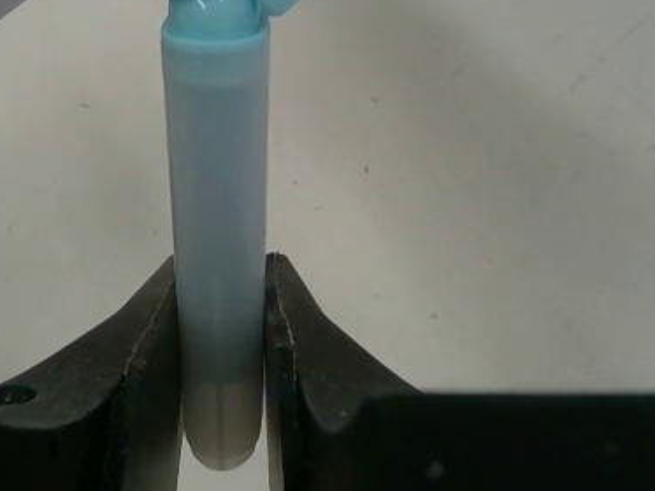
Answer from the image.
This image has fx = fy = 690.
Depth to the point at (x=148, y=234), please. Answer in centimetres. 42.3 cm
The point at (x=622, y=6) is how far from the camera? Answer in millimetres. 392 mm
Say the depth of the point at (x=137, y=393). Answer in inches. 3.0 in
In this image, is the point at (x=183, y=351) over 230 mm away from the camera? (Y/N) N
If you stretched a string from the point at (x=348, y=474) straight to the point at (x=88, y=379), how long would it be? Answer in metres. 0.050 m
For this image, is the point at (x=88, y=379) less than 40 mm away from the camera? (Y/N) N
